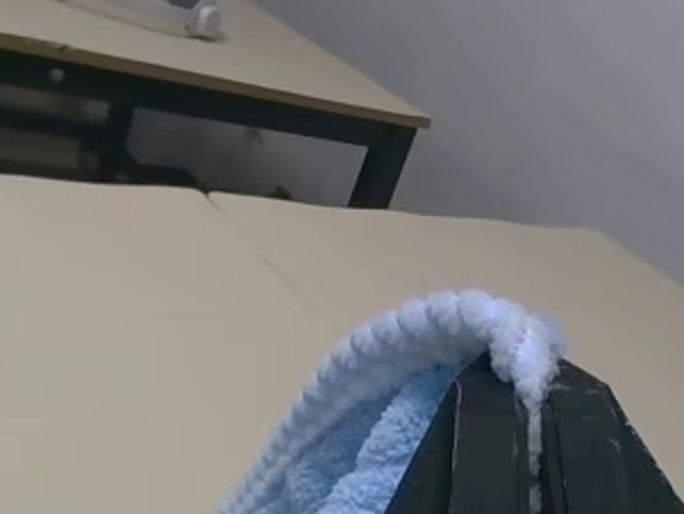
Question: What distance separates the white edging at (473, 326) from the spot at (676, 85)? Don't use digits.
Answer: One hundred forty-seven centimetres

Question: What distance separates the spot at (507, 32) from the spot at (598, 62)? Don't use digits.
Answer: Twenty-four centimetres

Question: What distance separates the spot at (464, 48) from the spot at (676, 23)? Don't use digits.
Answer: Forty-nine centimetres

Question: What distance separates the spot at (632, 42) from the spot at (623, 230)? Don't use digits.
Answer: Thirty-two centimetres

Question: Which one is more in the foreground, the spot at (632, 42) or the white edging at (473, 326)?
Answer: The white edging at (473, 326)

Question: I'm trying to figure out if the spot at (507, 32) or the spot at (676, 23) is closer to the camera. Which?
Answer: The spot at (676, 23)

